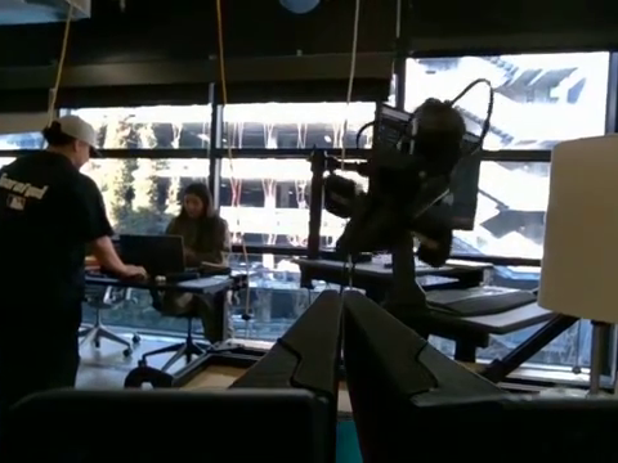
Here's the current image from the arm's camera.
* **distance from the surface at (254, 43) to the surface at (444, 82) (meters):** 1.6
* **depth gap the surface at (478, 25) vs the surface at (3, 194) (meters):** 1.6
* **the surface at (425, 346)/the surface at (319, 98) farther from lens:** surface at (319, 98)
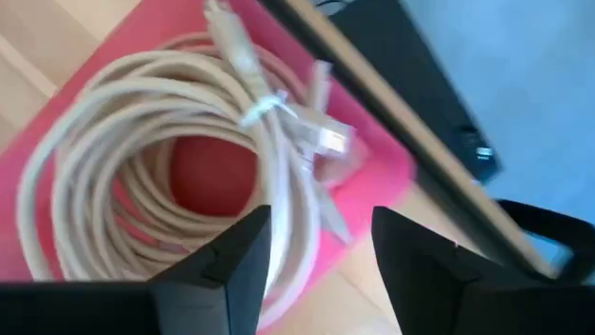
* **distance from the surface at (262, 76) to the surface at (89, 131) (meters):** 0.1
* **the surface at (95, 171)/the surface at (262, 76) farther from lens:** surface at (95, 171)
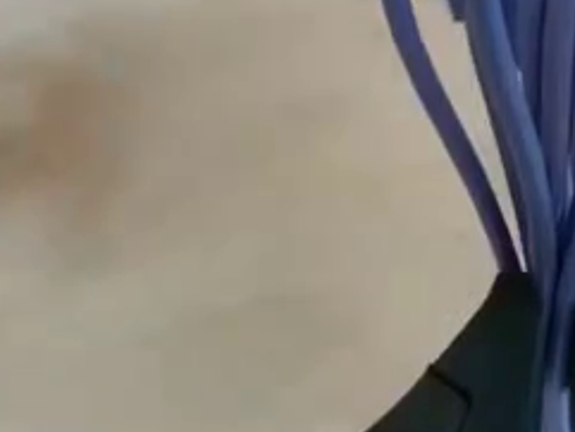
* **distance from the surface at (456, 426) to the surface at (273, 278) (meters):** 0.1
* **the surface at (273, 278)/the surface at (456, 426) farther from lens:** surface at (273, 278)
